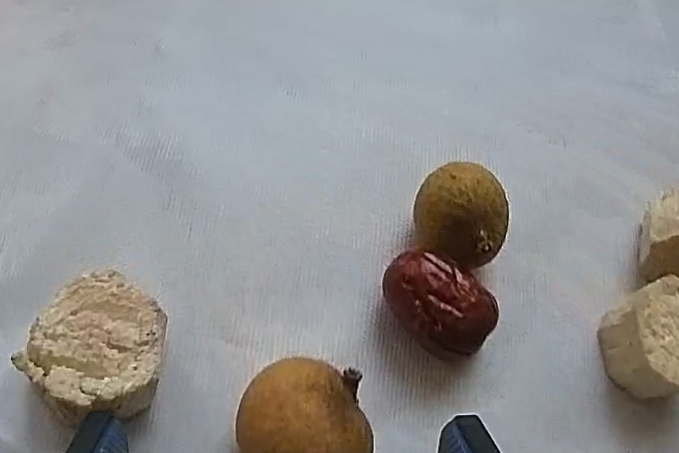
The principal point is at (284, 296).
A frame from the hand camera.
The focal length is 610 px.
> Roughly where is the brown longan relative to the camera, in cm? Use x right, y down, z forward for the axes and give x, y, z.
(0.4, 2.6, 10.5)
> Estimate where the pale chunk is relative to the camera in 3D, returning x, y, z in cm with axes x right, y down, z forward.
(-3.7, 1.2, 11.6)
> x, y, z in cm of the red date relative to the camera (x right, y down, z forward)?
(3.4, 0.5, 12.7)
